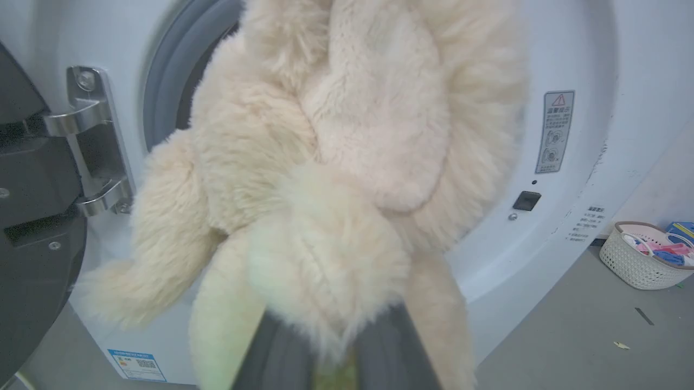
Out of the spot at column 126, row 32 and the spot at column 586, row 105, the one further from the camera is the spot at column 586, row 105.
From the viewpoint of this photo, the spot at column 539, row 190 is 0.271 meters away.
Looking through the camera, the spot at column 124, row 155 is about 0.236 meters away.
Measured from the camera, the spot at column 62, row 26 is 0.177 meters away.
The distance between the lens and the spot at column 187, row 101 is 0.217 meters.
